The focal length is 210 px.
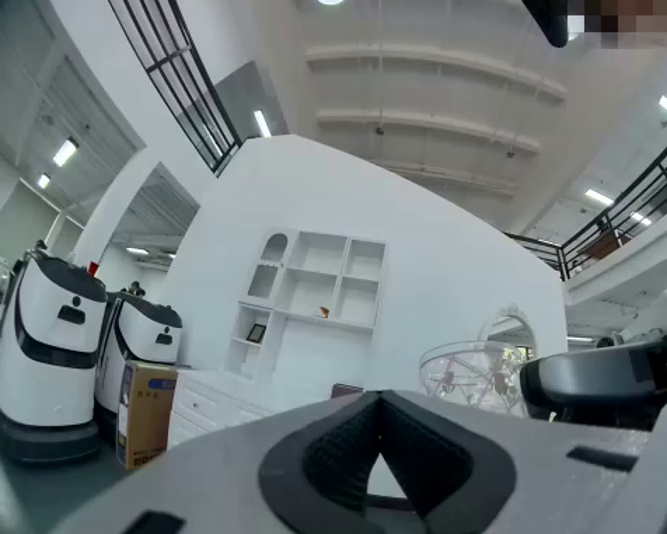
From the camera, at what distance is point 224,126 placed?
2.777 meters

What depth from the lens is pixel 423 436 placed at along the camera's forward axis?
0.200 feet

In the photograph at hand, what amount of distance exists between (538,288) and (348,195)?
80.05 inches

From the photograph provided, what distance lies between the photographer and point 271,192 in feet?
7.634

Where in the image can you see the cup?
(471, 373)

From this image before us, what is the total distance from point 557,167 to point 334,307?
4970 mm

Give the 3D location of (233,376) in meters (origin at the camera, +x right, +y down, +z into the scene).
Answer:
(-0.713, 0.729, 1.316)

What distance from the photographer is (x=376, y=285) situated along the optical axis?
1.451m

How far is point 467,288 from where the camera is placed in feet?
4.851

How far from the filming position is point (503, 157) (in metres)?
3.644

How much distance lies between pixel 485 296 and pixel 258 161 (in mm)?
3024

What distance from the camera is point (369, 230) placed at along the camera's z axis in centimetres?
187.3

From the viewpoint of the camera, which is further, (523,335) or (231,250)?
(231,250)

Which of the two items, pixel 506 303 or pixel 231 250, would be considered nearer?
pixel 506 303

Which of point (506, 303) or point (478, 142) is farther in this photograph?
point (478, 142)

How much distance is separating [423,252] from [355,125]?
4130 millimetres

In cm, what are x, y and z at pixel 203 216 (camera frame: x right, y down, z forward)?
(-156.6, -61.6, 242.6)

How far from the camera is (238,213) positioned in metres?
2.288
